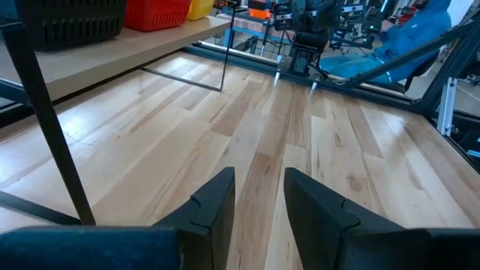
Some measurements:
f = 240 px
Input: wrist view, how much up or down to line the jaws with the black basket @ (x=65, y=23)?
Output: 73 millimetres up
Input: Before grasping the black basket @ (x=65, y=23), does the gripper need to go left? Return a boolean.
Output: true
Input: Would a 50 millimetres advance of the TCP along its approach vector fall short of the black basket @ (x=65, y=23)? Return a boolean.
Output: true
